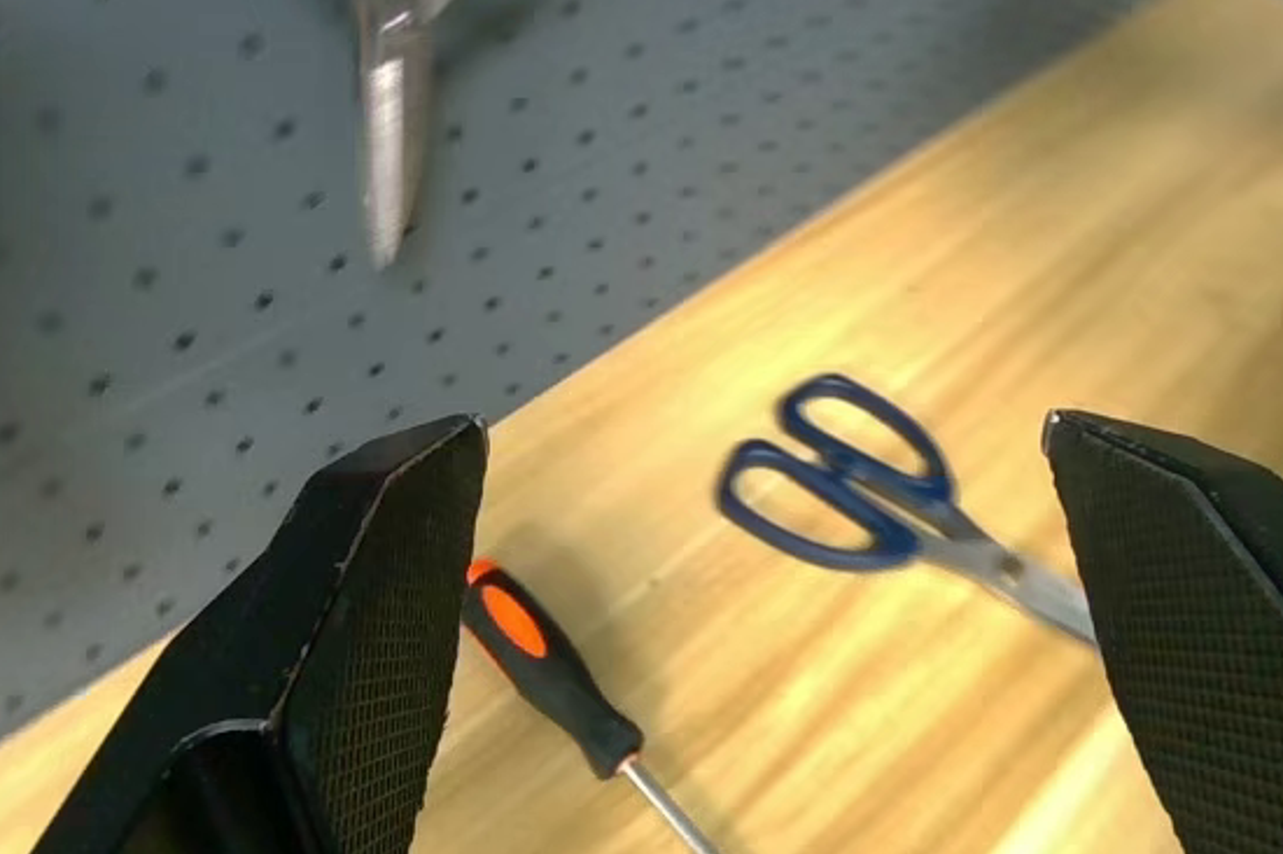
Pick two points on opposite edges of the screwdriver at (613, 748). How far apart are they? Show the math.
Physical span ≈ 1.9 cm
Edges: (590, 767), (637, 729)
Apparent span = √((637 − 590)² + (767 − 729)²) = 60 px
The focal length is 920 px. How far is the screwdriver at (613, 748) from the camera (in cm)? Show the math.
Distance from the camera = focal length × physical span / apparent span = 920 × 1.9 / 60 = 29.1 cm
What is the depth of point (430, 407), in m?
0.35
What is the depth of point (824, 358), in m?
0.40
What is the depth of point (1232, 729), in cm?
7.0
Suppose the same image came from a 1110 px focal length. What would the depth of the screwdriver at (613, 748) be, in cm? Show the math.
Distance from the camera = focal length × physical span / apparent span = 1110 × 1.9 / 60 = 35.1 cm
